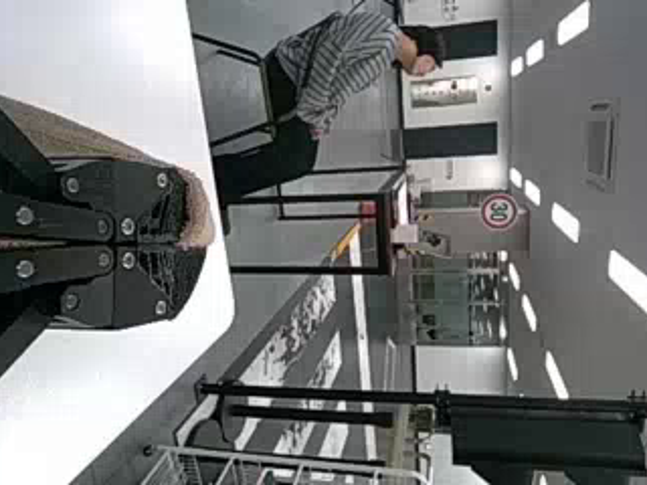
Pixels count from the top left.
Ranking the spot at pixel (617,360) and the spot at pixel (253,308) by distance from the camera, which comes out farther? Reply in plain English. Of the pair the spot at pixel (617,360) and the spot at pixel (253,308), the one farther out is the spot at pixel (617,360).
Can you estimate how far the spot at pixel (643,354) is from the spot at pixel (253,308)? Reply in plain English. A straight line from the spot at pixel (253,308) to the spot at pixel (643,354) would be 3.24 meters long.
Are the camera and the spot at pixel (383,283) less than 12 meters apart? Yes
Could you estimate how far the spot at pixel (494,219) is from the camera? Reply in plain English. Looking through the camera, the spot at pixel (494,219) is about 5.39 meters away.
Tell me the distance from the viewpoint to the spot at pixel (235,253). Reply in plain English. The camera depth at the spot at pixel (235,253) is 2.56 meters.
checking depth order, the spot at pixel (643,354) or the spot at pixel (241,100) nearer the camera? Reply in plain English. In the depth comparison of the spot at pixel (643,354) and the spot at pixel (241,100), the closer one is the spot at pixel (241,100).
Q: distance between the spot at pixel (383,283) and the spot at pixel (235,253)? Reply in plain English. The 3D distance between the spot at pixel (383,283) and the spot at pixel (235,253) comes to 5.34 meters.
Calculate the distance from the spot at pixel (617,360) to the spot at pixel (494,219). Reply in plain English. The Euclidean distance from the spot at pixel (617,360) to the spot at pixel (494,219) measures 2.10 meters.
